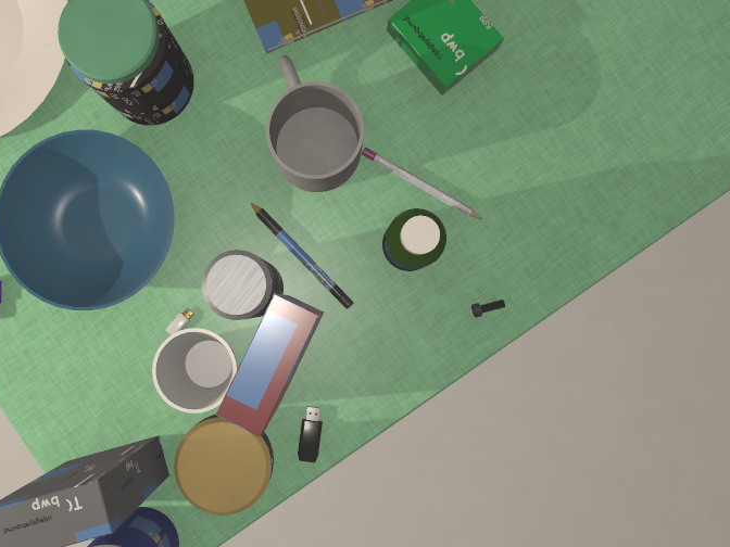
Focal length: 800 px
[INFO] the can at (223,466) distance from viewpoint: 69 centimetres
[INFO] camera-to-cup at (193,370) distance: 72 centimetres
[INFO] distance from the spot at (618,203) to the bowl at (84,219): 49 centimetres
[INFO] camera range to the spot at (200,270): 73 centimetres
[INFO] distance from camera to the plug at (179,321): 72 centimetres
